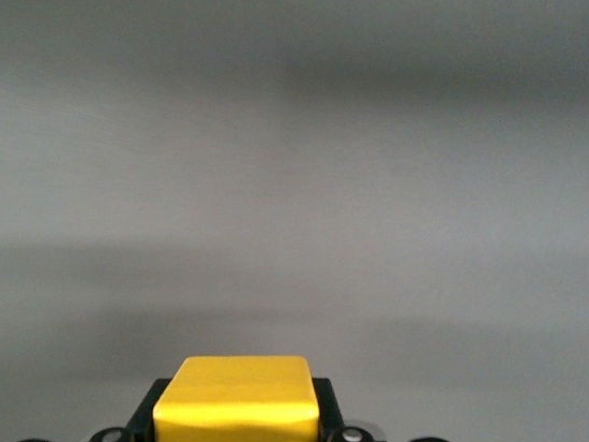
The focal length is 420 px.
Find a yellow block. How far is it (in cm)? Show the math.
Position in the image: (235, 418)
Opposite edges: (155, 435), (317, 435)
Size in the image = 317 - 155 = 162 px
Actual size: about 5.0 cm
Distance = focal length * actual size / size in the image = 420 * 5.0 / 162 = 13.0 cm
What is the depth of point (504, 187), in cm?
31.3
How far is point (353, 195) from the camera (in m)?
0.312
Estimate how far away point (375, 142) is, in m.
0.305
